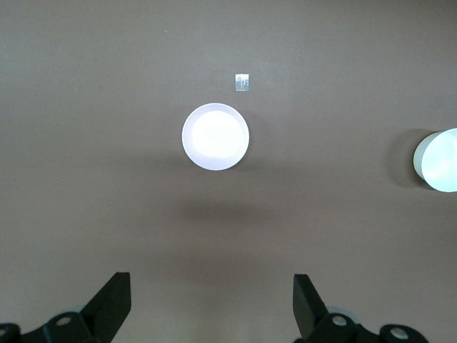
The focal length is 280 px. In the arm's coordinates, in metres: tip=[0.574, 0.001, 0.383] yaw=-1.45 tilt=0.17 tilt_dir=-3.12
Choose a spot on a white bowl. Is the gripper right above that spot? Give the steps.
White bowl: pixel (215, 130)
Where the gripper would land: (228, 156)
Offset right in the picture ≈ -0.023 m
Offset up in the picture ≈ 0.050 m
Picture right, in the arm's axes = (cos(yaw), sin(yaw)) = (cos(-1.45), sin(-1.45)) = (0.121, -0.993)
Picture up, in the arm's axes = (-sin(yaw), cos(yaw)) = (0.993, 0.121)
Move = offset right × picture right + offset up × picture up = -0.023 × (0.121, -0.993) + 0.050 × (0.993, 0.121) = (0.047, 0.029) m
Goal = tip + move = (0.574, 0.001) + (0.047, 0.029) = (0.621, 0.030) m
Distance to move = √(0.047² + 0.029²) = 0.055 m
Lined up (within 0.02 m)? 0.055 ≥ 0.02, so no
